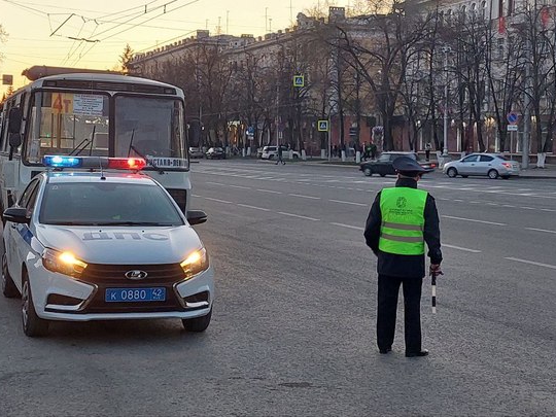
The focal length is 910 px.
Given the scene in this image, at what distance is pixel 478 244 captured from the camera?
53.9 ft

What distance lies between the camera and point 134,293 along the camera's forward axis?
25.9ft

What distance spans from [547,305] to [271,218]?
466 inches

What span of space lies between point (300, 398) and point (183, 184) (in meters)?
8.68

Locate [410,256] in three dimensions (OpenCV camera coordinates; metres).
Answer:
(1.12, 0.41, 7.67)

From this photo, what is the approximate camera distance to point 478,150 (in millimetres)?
71107

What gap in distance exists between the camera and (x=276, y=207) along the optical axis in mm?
25313

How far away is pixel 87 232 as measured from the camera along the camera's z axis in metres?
8.49

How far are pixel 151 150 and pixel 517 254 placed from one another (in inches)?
244

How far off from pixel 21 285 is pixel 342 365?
3432 millimetres

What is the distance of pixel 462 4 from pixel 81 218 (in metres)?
70.0

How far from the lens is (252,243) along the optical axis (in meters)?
16.3

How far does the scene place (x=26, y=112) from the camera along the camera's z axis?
14825mm

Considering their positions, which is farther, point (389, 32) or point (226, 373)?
point (389, 32)

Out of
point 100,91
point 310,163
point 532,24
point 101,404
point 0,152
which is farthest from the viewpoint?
point 310,163

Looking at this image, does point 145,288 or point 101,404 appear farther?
point 145,288

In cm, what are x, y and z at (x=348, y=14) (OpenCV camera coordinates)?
(498, -1368, 6412)

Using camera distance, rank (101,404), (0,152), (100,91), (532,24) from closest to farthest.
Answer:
(101,404) < (100,91) < (0,152) < (532,24)

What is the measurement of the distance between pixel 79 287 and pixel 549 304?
541cm

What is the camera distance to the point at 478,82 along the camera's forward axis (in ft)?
197

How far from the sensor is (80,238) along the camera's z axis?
8268 mm

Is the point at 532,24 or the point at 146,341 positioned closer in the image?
the point at 146,341

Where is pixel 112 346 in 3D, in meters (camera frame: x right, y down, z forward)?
(-1.47, 1.22, 8.05)
